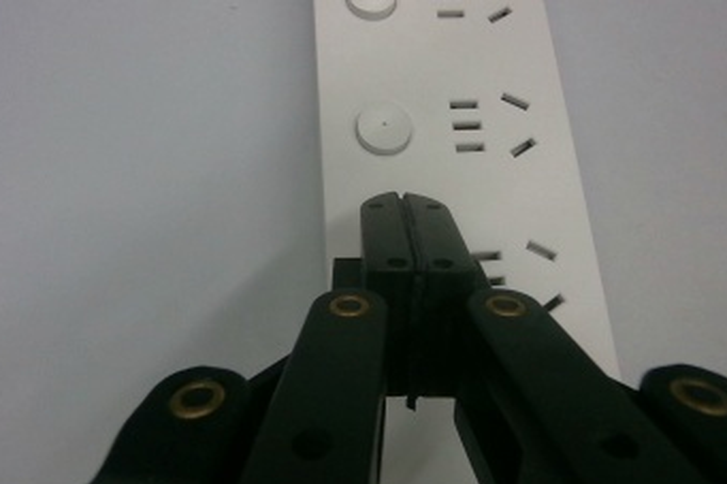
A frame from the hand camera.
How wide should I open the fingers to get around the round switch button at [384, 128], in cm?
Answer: 1.6 cm
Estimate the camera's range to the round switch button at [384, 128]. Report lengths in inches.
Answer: 4.7 in
